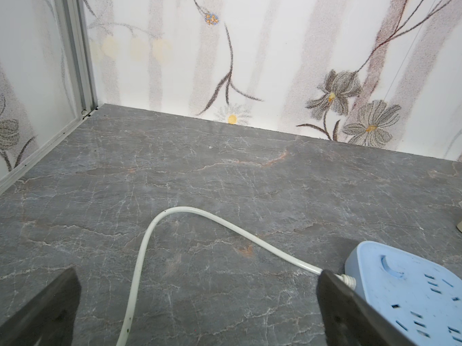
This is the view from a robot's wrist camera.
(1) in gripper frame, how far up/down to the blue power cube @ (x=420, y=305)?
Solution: down by 3.6 inches
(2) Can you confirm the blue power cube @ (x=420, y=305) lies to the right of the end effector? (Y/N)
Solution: Y
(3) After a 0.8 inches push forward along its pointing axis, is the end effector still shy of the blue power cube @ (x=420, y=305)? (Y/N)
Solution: Y
